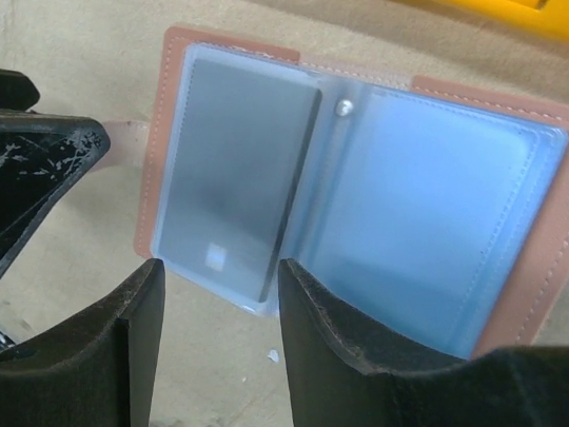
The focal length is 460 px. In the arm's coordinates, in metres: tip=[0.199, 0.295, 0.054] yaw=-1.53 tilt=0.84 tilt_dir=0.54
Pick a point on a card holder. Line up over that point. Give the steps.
Card holder: pixel (352, 176)
Where the gripper would land: (263, 245)
Gap right in the image ≈ 0.034 m
Gap up in the image ≈ 0.029 m
Image right, in the arm's axes = (cos(yaw), sin(yaw)) = (cos(-1.53), sin(-1.53)) = (0.041, -0.999)
Image up, in the arm's axes = (-sin(yaw), cos(yaw)) = (0.999, 0.041)
Move = gap right × image right + gap up × image up = 0.034 × (0.041, -0.999) + 0.029 × (0.999, 0.041) = (0.030, -0.033) m
New position = tip + move = (0.199, 0.295) + (0.030, -0.033) = (0.229, 0.262) m
Distance to move = √(0.030² + (-0.033)²) = 0.045 m
Lined up to begin with (within 0.02 m)? 0.045 ≥ 0.02, so no
